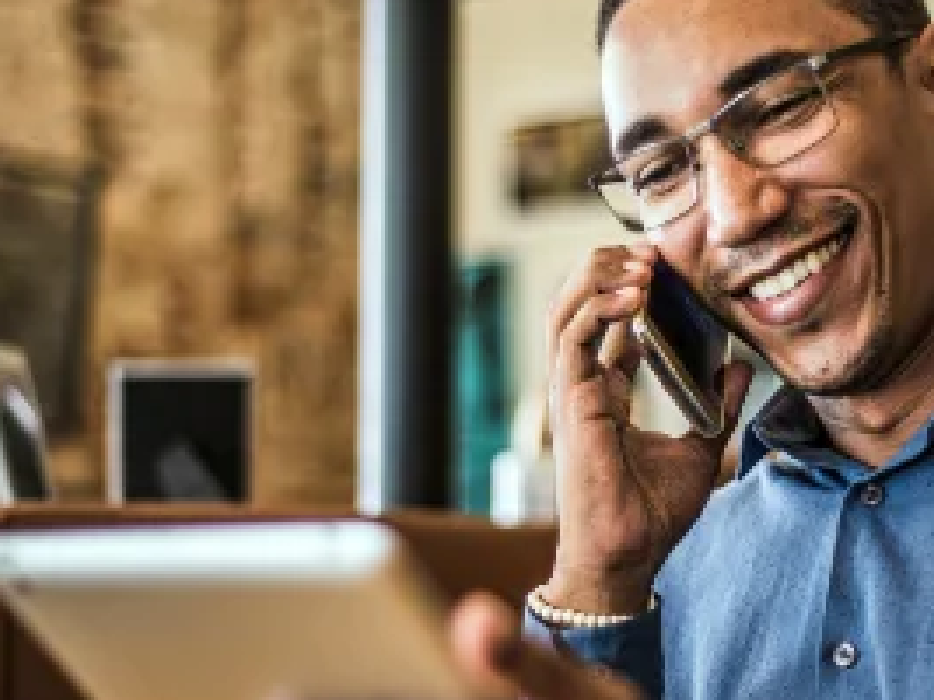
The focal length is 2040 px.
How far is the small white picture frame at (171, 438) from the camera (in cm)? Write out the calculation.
Endpoints: (106, 430), (251, 430)
True size ~ 18.3 cm
Size in pixels = 251 - 106 = 145 px
Distance = focal length * true size / size in pixels = 2040 * 18.3 / 145 = 257.5 cm
